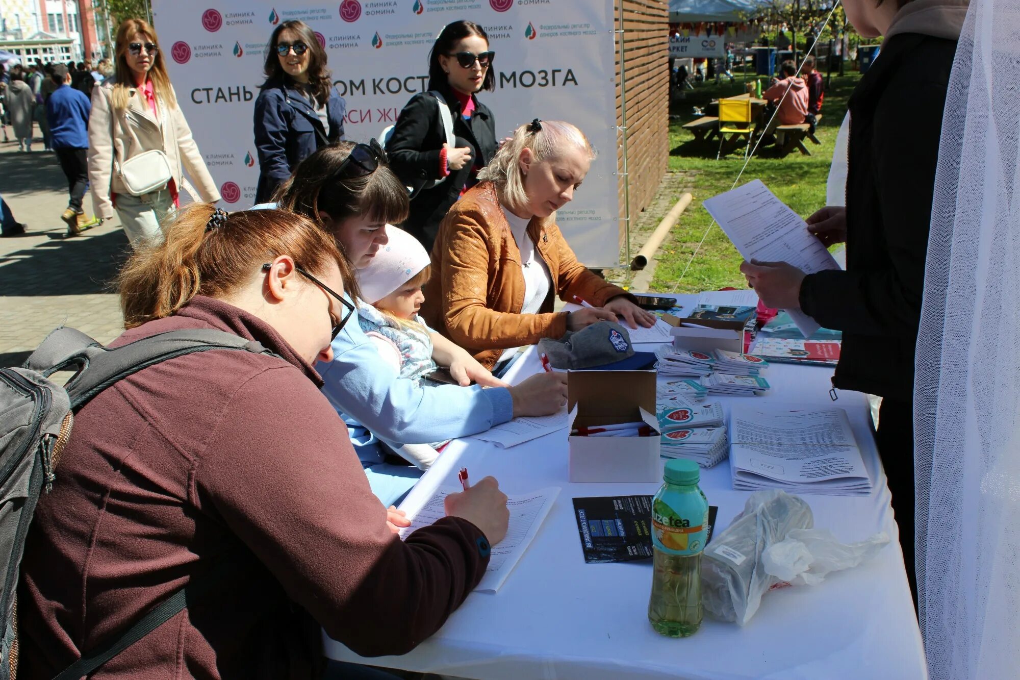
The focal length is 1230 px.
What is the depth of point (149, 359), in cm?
143.8
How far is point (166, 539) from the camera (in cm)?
141.3
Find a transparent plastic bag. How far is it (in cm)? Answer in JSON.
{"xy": [771, 554], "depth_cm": 154.8}
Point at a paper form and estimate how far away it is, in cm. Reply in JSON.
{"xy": [514, 537], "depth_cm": 172.5}
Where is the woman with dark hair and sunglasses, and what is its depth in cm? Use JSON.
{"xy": [359, 363], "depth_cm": 207.8}
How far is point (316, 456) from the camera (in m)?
1.43
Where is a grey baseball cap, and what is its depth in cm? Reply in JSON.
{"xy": [595, 349], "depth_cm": 229.4}
